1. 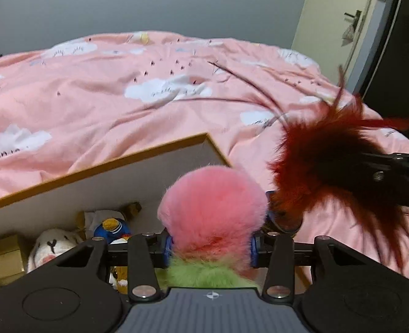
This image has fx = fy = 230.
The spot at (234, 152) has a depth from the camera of thirty-eight centimetres.
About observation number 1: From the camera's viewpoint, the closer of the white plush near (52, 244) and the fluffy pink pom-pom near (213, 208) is the fluffy pink pom-pom.
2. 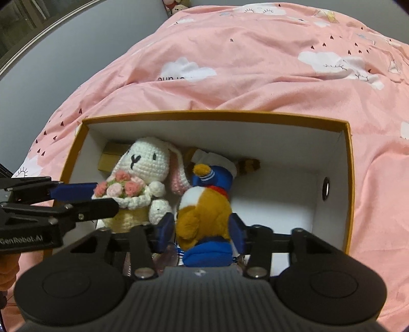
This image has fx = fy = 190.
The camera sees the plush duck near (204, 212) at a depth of sixteen centimetres.
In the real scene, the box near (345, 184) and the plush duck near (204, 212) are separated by twelve centimetres, point to point.
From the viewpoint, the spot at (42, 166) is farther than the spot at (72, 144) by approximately fourteen centimetres.
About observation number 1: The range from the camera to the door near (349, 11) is one hundred forty-five centimetres.
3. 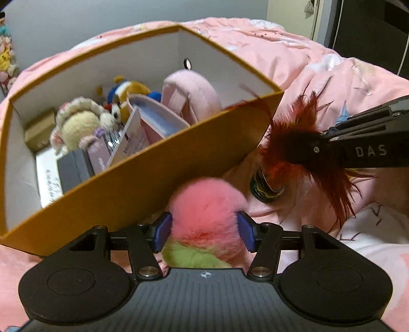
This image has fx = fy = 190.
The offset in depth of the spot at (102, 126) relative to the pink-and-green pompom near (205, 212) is eight centimetres.
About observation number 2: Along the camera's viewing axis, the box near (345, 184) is eleven centimetres out.
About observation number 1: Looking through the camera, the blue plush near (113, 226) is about twenty centimetres away.
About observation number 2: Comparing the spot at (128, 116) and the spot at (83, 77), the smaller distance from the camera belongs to the spot at (128, 116).
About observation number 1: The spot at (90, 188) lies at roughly twenty-one centimetres from the camera.
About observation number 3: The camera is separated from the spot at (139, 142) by fifteen centimetres.
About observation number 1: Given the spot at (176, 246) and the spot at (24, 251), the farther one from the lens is the spot at (24, 251).
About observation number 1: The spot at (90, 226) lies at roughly twenty-two centimetres from the camera.
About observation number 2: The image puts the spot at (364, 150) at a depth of nineteen centimetres.
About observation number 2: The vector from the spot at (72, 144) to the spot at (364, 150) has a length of thirty-nine centimetres.
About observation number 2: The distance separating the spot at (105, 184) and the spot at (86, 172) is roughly nine centimetres.
